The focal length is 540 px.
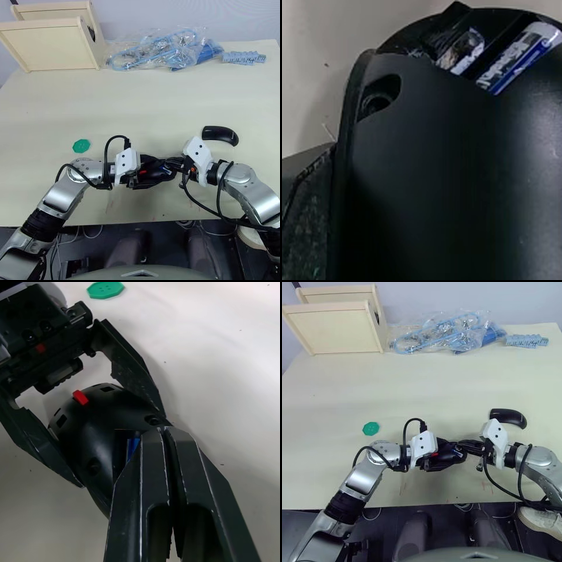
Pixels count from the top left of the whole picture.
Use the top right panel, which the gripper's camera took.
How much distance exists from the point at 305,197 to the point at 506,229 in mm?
30

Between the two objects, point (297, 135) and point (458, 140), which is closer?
point (458, 140)

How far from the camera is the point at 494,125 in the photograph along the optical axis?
0.296 feet

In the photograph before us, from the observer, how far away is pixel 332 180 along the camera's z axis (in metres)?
0.09

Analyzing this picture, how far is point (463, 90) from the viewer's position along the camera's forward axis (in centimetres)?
9.5

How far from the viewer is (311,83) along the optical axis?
140 mm

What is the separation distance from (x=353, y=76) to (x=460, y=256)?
46mm

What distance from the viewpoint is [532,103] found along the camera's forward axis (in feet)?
0.30

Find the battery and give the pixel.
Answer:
(521,53)

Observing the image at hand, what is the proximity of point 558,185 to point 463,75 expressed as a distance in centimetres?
2.7

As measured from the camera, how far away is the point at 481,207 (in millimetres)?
84

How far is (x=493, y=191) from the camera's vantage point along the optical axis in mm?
85

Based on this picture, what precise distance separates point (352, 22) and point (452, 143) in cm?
7.4

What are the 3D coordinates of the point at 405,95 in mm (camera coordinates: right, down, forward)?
(-3, -8, 98)

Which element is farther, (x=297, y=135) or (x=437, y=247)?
(x=297, y=135)

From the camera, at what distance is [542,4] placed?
0.14 m

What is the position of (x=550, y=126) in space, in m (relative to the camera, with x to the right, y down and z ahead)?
(0.022, -0.002, 0.090)
